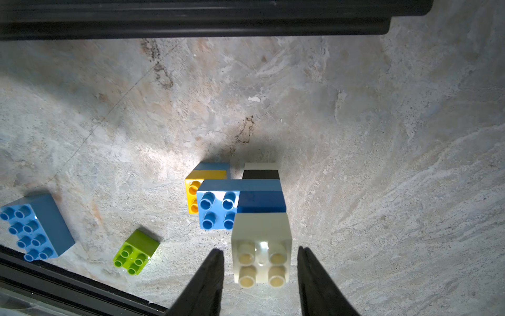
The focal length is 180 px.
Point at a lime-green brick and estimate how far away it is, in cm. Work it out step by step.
Location: (134, 255)
Edge pixels: (123, 244), (147, 261)
Span in pixels = sqrt((147 - 123)^2 + (261 - 244)^2) = 29 px
Real span: about 3.2 cm
Distance from the camera = focal length * real span / span in pixels = 180 * 3.2 / 29 = 19.9 cm
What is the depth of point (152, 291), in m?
0.243
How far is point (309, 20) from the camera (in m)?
0.149
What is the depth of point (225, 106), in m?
0.172
